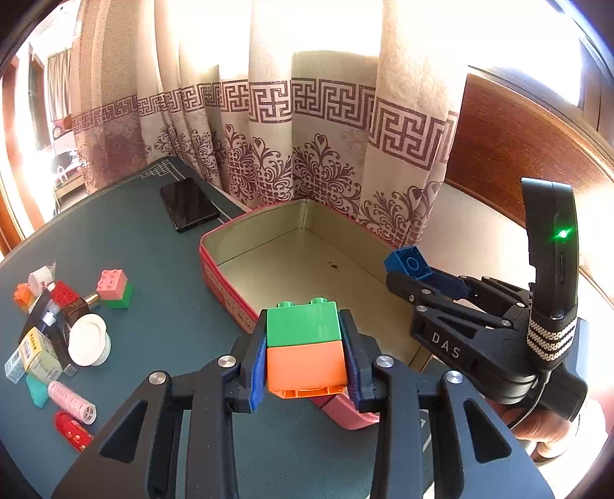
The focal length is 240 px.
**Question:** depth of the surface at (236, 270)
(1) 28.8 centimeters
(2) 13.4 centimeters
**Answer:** (1)

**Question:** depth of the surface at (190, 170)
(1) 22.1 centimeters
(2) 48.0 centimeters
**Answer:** (2)

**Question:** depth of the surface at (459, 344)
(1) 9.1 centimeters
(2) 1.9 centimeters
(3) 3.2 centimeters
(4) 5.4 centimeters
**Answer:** (1)

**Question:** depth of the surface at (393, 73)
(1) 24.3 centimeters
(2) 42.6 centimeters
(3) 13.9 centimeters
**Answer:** (3)

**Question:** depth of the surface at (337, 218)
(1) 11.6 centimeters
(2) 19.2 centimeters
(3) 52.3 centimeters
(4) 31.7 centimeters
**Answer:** (4)

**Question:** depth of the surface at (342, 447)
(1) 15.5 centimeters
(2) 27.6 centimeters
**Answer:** (1)

